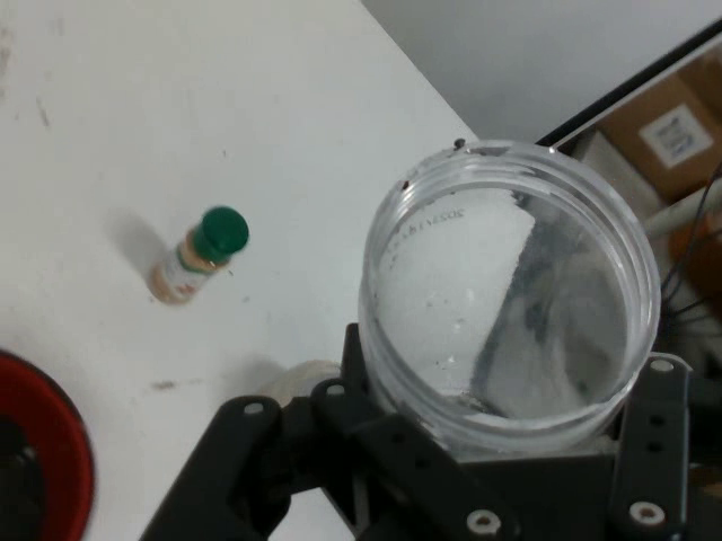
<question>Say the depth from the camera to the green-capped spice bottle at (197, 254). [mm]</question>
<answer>484mm</answer>
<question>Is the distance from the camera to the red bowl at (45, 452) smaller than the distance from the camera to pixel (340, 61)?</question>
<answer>yes</answer>
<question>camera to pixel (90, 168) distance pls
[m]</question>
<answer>0.550m</answer>
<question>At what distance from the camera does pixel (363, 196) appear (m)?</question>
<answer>0.737m</answer>
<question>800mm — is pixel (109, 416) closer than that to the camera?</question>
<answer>yes</answer>
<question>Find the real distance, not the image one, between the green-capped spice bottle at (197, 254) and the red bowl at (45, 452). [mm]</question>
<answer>158mm</answer>
